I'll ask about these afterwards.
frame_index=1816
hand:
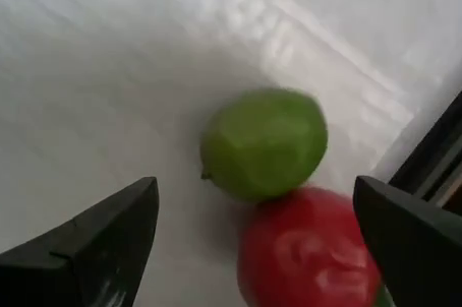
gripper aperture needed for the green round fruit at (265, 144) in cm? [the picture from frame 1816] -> 5.4 cm
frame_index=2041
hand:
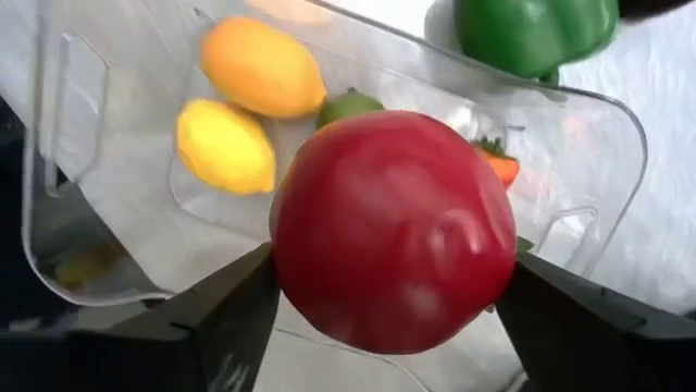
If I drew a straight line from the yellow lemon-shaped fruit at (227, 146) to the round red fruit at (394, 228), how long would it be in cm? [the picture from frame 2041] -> 16.2 cm
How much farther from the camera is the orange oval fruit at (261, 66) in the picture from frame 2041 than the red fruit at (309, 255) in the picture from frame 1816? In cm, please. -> 6.5 cm
